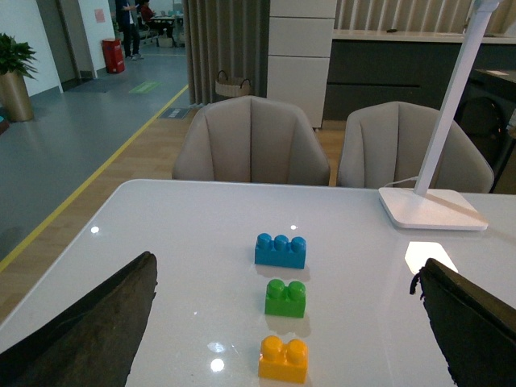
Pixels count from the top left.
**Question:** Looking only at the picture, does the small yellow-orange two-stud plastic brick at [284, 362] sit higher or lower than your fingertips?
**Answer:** lower

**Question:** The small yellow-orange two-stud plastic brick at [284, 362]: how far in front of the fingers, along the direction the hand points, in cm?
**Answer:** 17

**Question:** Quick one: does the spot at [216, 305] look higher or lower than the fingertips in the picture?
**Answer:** lower

